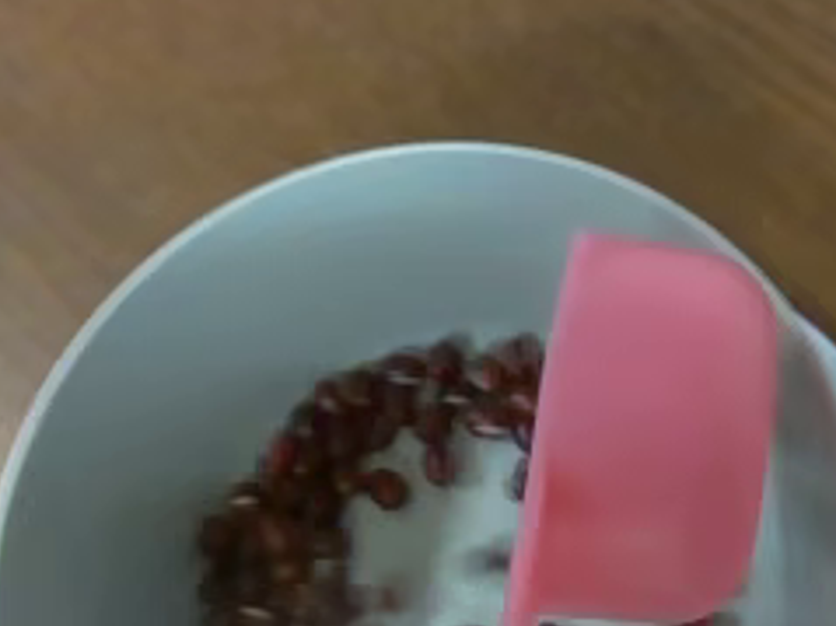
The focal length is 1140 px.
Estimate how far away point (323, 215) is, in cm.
17.8
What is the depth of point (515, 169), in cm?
17.2
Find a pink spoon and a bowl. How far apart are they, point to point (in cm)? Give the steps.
Pink spoon: pixel (652, 445), depth ≈ 11.4 cm
Bowl: pixel (393, 246), depth ≈ 18.6 cm
Difference across the image ≈ 4.2 cm
Depth difference = 18.6 - 11.4 = 7.2 cm
Total distance = √(difference across the image² + depth difference²) = √(4.2² + 7.2²) = 8.3 cm
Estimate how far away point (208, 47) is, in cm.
30.0
